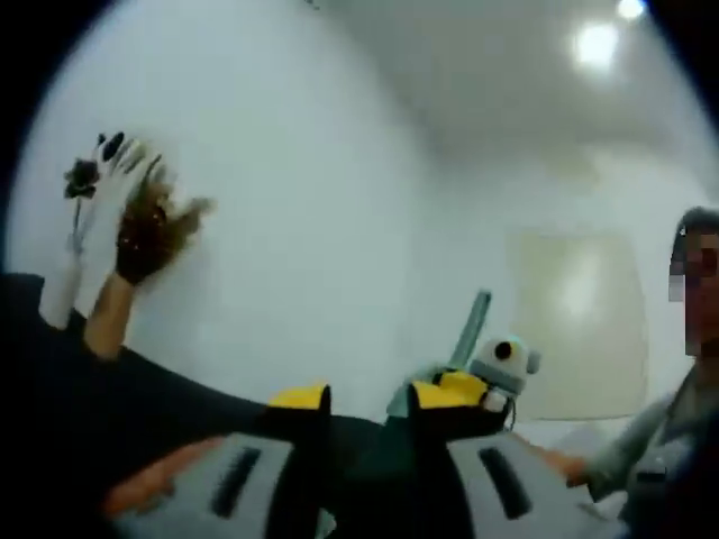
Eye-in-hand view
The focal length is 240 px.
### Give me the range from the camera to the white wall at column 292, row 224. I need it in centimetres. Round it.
around 64 centimetres

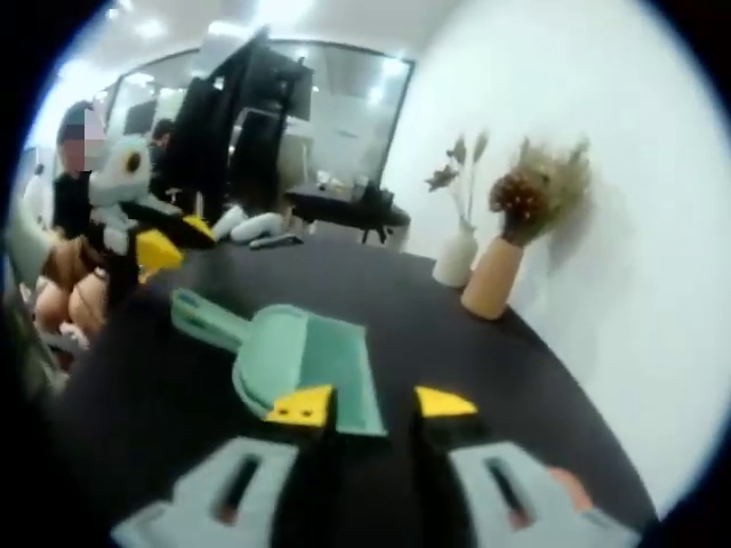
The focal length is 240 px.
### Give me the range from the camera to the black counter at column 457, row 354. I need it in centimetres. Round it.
around 29 centimetres

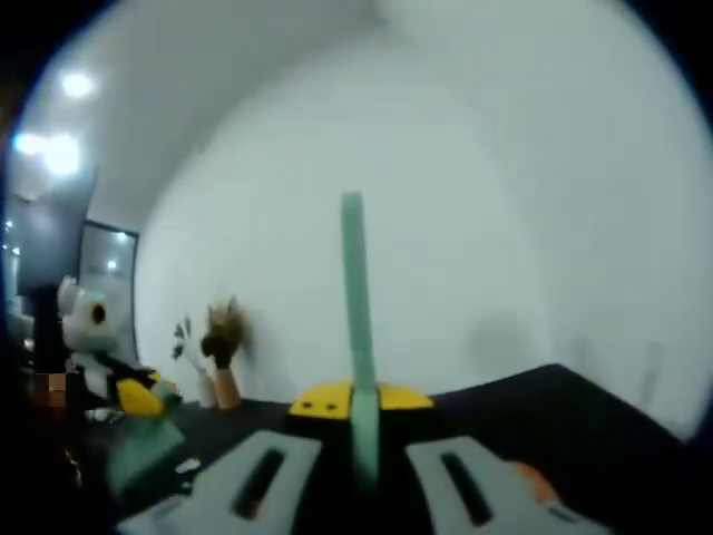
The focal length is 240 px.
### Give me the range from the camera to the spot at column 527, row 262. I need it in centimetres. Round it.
around 44 centimetres

